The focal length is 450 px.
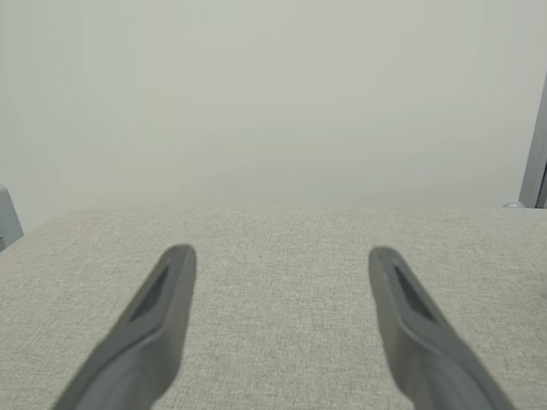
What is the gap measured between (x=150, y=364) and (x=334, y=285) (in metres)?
0.269

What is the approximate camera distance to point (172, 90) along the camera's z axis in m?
0.775

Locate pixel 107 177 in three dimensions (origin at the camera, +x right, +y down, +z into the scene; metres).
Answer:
(-0.313, -0.052, 0.877)

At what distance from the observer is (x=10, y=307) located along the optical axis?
348 millimetres

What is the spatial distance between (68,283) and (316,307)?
0.671 ft

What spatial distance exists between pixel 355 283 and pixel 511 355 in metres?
0.115

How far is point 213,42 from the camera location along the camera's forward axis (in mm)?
726

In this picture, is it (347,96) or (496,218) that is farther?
(347,96)

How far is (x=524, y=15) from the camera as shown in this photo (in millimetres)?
620

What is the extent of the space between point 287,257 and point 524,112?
0.507 metres

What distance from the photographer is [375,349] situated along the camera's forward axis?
268 millimetres

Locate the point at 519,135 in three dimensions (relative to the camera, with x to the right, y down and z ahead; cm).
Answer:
(38.5, -11.0, 68.8)

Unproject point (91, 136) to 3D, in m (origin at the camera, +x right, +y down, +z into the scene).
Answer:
(-0.329, -0.126, 0.845)

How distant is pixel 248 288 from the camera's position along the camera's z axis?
13.24 inches

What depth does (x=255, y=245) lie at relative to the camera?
40.2 cm

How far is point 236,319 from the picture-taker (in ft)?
0.998

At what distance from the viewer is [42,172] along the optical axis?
35.63 inches

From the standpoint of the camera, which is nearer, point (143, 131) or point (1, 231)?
point (143, 131)

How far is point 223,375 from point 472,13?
0.610 m

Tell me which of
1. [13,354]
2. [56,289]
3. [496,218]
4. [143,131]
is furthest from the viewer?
[143,131]

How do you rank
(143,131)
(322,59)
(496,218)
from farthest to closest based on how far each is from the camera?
(143,131) → (322,59) → (496,218)

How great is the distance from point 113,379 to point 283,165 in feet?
2.403

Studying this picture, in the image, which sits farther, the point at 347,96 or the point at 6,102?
the point at 6,102
